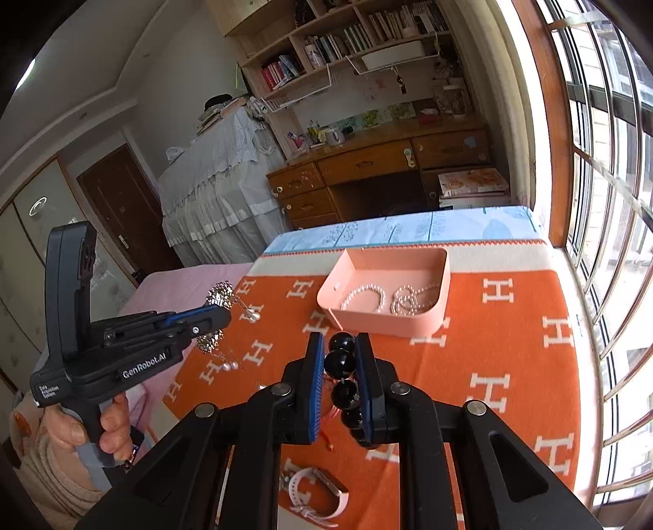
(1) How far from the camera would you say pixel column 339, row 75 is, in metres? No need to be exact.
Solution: Depth: 1.34 m.
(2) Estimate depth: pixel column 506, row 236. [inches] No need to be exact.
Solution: Estimated at 16 in.
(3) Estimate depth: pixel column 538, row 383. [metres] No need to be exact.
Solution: Somewhere near 0.20 m.
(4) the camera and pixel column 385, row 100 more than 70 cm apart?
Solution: Yes.
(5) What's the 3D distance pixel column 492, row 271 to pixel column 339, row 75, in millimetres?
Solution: Around 1746 mm, point to point.
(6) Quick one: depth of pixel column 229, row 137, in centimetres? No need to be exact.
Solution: Roughly 145 cm.
